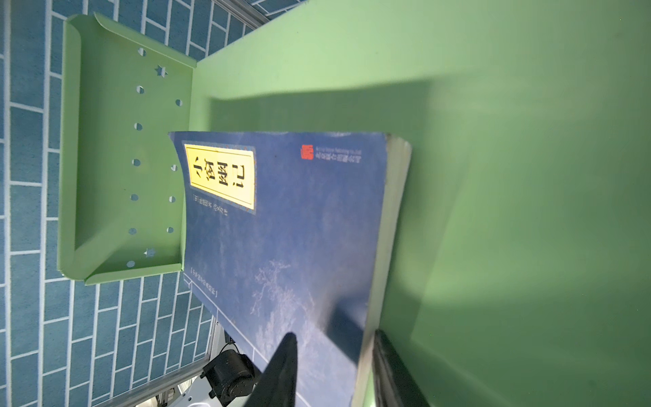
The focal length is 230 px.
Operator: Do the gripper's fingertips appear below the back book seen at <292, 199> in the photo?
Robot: yes
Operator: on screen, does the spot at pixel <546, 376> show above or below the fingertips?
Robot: below
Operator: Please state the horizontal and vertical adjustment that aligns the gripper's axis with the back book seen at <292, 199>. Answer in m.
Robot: 0.016 m to the left; 0.046 m up
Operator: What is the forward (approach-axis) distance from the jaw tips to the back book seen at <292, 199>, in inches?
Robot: 1.3 in
